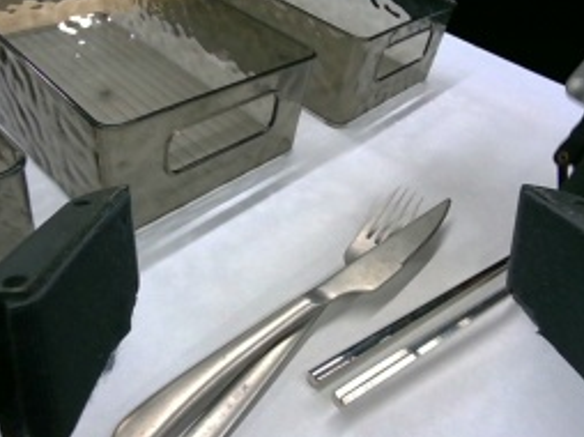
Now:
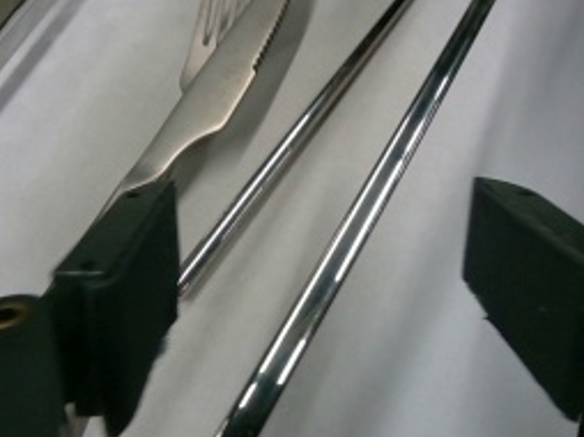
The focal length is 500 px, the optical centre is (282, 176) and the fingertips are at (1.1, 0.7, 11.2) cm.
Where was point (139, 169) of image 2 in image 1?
[315, 292]
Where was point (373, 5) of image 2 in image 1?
[477, 259]
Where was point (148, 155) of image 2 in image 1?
[322, 286]
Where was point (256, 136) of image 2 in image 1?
[385, 307]
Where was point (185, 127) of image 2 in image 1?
[349, 279]
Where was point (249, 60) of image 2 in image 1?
[399, 258]
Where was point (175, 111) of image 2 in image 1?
[346, 268]
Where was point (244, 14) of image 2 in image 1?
[401, 231]
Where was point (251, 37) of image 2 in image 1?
[404, 245]
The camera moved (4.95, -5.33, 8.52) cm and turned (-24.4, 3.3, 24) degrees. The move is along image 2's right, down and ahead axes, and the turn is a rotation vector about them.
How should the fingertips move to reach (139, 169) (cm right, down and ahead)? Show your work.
In image 1: (315, 292)
Lens distortion: small
Without the rotation = (315, 292) rotated by (24.4, -3.3, -24) degrees = (286, 64)
Disparity in x = 286 - 139 = 147 px
Pixels from centre = 286 - 282 = 4 px
Depth = (focal length * move right - pixels from centre * move ahead) / disparity = (500 * 4.95 - 4 * 8.52) / 147 = (2475 - 34.08) / 147 = 2440.92 / 147 = 16.6 cm
Right of the camera = (x - centre x) * depth / focal length = (139 - 282) * 16.6 / 500 = -4.7 cm
Down from the camera = (y - centre y) * depth / focal length = (169 - 176) * 16.6 / 500 = -0.2 cm
From the fingertips = (right, down, depth) - fingertips = (-4.7, -0.2, 16.6) - (1.1, 0.7, 11.2) = (-5.8, -0.9, 5.4) cm
Is that point where the fingertips would close? no
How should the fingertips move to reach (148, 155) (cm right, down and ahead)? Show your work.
In image 1: (322, 286)
Lens distortion: small
Without the rotation = (322, 286) rotated by (24.4, -3.3, -24) degrees = (290, 56)
Disparity in x = 290 - 148 = 142 px
Pixels from centre = 290 - 282 = 8 px
Depth = (focal length * move right - pixels from centre * move ahead) / disparity = (500 * 4.95 - 8 * 8.52) / 142 = (2475 - 68.16) / 142 = 2406.84 / 142 = 16.9 cm
Right of the camera = (x - centre x) * depth / focal length = (148 - 282) * 16.9 / 500 = -4.5 cm
Down from the camera = (y - centre y) * depth / focal length = (155 - 176) * 16.9 / 500 = -0.7 cm
From the fingertips = (right, down, depth) - fingertips = (-4.5, -0.7, 16.9) - (1.1, 0.7, 11.2) = (-5.6, -1.4, 5.7) cm
Is that point where the fingertips would close? no
